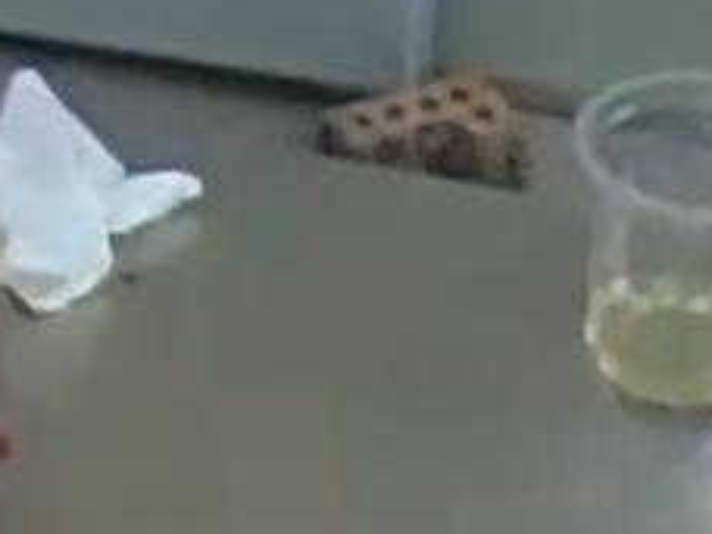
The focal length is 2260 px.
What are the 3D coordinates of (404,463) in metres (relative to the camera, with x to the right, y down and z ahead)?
(0.014, 0.058, 0.677)

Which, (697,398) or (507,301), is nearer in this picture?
(697,398)

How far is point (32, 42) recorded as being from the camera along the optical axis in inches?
94.02

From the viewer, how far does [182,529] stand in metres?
0.65

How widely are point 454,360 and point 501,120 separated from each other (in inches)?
59.13

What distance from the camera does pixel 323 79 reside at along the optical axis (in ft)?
7.96

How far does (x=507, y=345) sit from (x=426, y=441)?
0.05 metres

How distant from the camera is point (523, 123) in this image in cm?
221.3

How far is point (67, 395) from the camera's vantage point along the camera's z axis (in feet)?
2.17

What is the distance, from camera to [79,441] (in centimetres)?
65.3

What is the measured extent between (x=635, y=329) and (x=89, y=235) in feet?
0.56

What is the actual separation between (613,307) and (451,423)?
0.197 feet

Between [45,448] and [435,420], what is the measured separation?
120 mm

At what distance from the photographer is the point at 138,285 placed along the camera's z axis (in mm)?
711

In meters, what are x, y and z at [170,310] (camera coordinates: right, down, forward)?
(-0.058, 0.014, 0.704)

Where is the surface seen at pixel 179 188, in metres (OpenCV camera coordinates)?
(-0.058, -0.025, 0.738)

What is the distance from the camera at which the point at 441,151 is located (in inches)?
85.81

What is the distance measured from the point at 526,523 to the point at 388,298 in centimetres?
9.6

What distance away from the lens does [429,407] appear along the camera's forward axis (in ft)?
2.26
